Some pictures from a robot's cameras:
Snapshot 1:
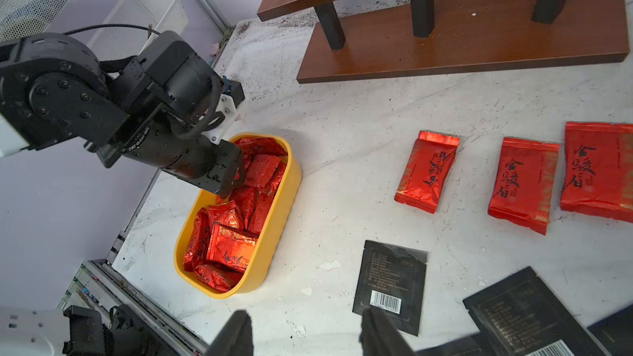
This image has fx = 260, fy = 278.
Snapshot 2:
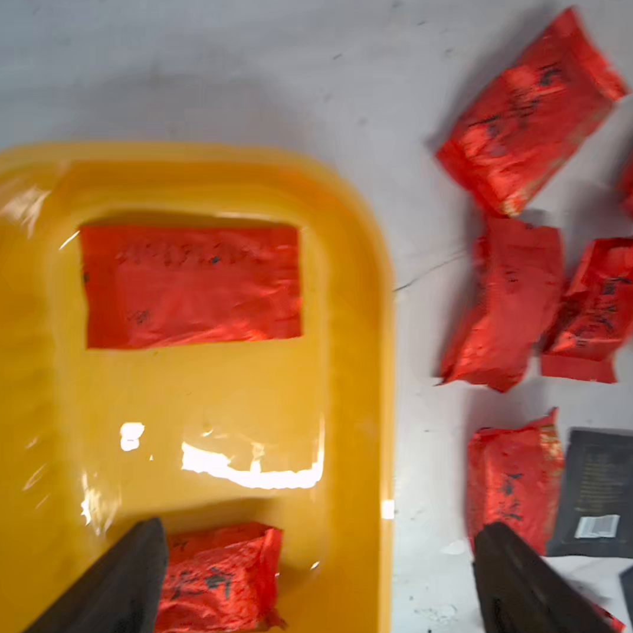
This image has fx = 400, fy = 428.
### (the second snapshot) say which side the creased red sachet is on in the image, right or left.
Right

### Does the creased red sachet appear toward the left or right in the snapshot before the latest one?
Left

